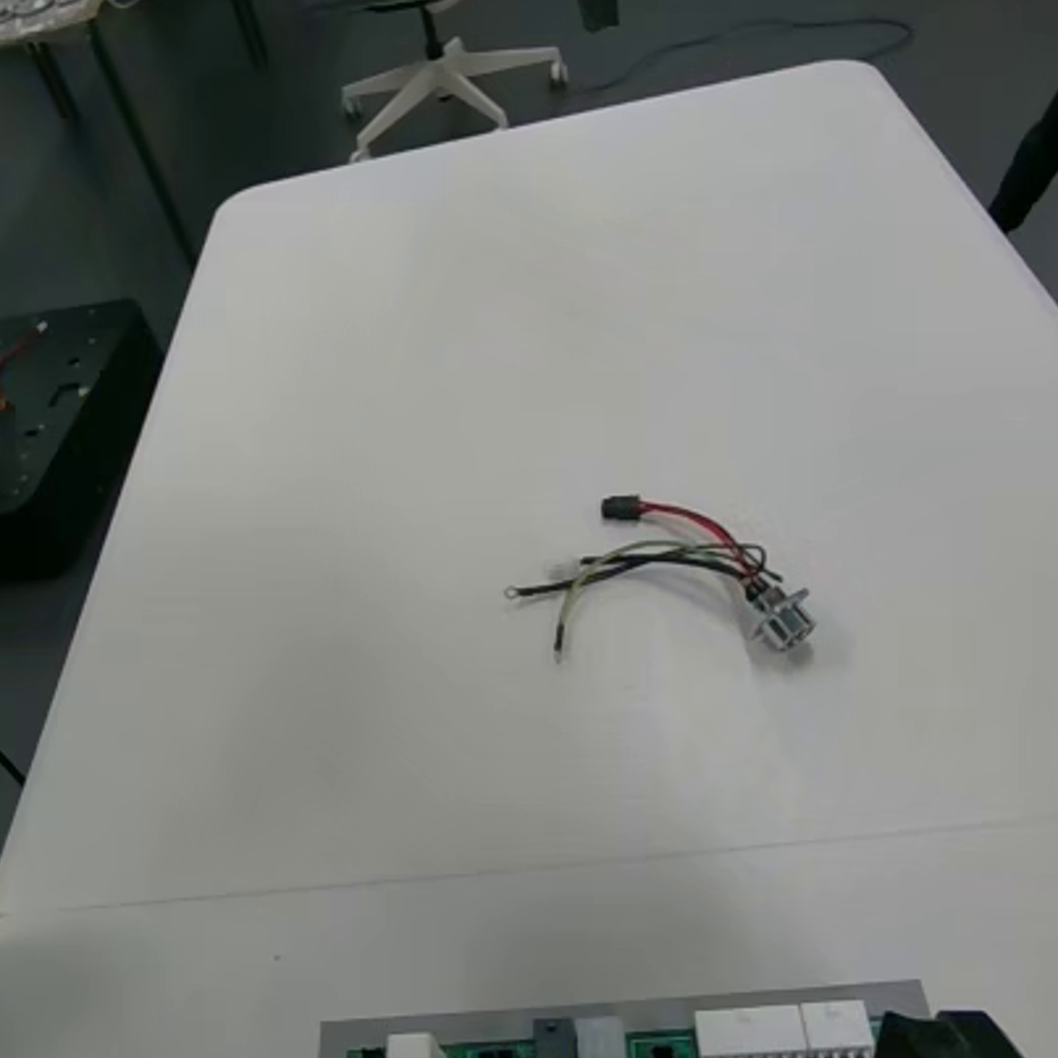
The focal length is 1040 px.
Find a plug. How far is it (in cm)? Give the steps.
Position in the image: (783, 623)
Opposite edges: (775, 585), (789, 649)
Apparent size = √((789 - 775)² + (649 - 585)²) = 66 px
Real size ≈ 3.9 cm
Distance = focal length · real size / apparent size = 1040 · 3.9 / 66 = 61.5 cm
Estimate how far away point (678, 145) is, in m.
1.04
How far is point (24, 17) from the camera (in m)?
2.18
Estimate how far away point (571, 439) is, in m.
0.76
